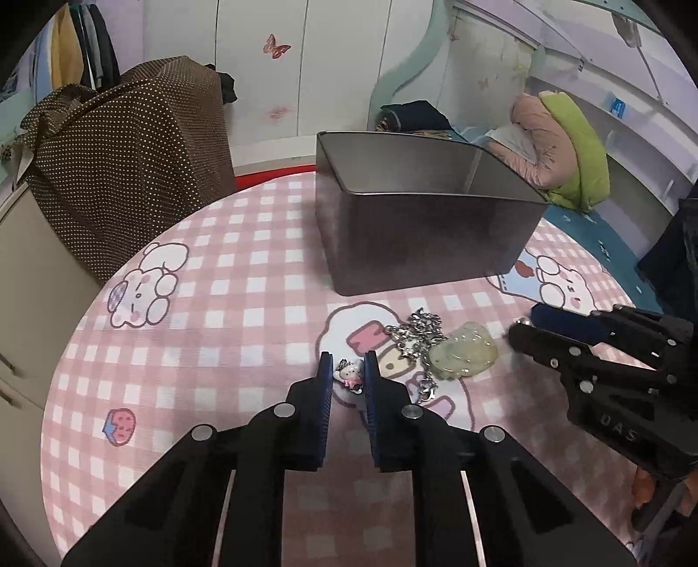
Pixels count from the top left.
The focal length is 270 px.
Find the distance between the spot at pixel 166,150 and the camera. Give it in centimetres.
about 42.5 cm
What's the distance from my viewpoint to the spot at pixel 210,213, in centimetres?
about 20.9 cm
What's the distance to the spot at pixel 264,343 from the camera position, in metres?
about 0.138 m
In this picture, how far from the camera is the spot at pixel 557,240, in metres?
about 0.239 m
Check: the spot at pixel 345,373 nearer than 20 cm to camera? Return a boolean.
true
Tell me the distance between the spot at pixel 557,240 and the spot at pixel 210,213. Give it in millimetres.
about 363 mm
